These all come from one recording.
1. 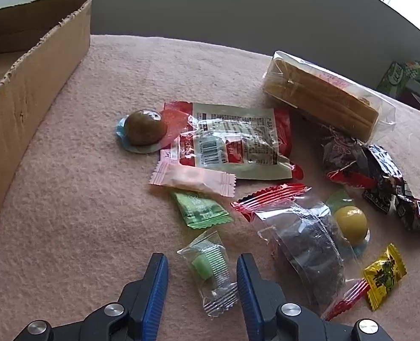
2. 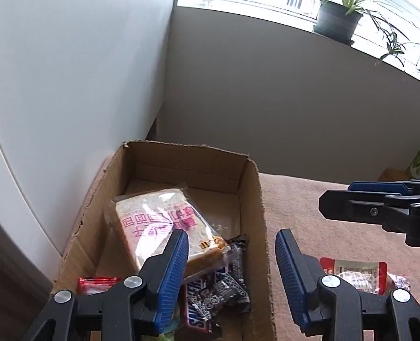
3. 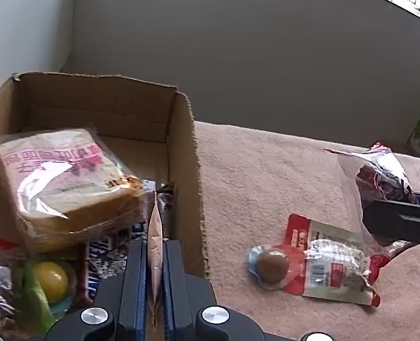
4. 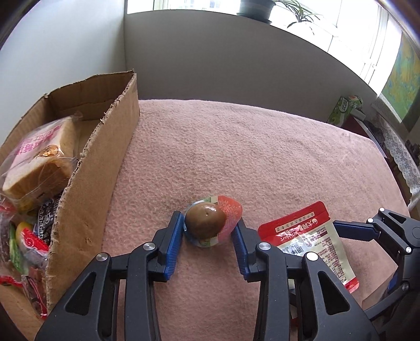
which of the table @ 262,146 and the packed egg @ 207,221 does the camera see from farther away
table
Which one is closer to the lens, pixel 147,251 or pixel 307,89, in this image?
pixel 147,251
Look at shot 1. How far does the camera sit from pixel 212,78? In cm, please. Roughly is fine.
25
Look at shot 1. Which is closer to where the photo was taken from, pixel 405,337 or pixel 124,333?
pixel 124,333
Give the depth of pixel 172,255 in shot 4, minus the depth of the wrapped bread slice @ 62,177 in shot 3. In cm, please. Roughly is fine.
-12
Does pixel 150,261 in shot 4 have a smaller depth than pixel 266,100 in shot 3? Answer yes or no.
Yes
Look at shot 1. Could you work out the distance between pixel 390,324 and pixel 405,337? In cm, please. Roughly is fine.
2
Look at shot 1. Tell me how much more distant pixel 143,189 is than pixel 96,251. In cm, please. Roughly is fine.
3
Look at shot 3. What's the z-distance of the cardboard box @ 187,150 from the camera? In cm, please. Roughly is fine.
26
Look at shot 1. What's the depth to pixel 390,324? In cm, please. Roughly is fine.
12
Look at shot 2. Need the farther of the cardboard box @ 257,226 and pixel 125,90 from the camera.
pixel 125,90
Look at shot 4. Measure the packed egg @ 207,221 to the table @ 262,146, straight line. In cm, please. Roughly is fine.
12
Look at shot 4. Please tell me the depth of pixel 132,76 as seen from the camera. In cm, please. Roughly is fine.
13
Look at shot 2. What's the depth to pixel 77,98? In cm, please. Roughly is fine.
25
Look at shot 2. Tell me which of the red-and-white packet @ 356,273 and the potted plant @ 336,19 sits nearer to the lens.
red-and-white packet
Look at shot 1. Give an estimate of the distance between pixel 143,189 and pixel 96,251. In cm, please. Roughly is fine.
5
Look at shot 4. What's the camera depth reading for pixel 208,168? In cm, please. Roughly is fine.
15
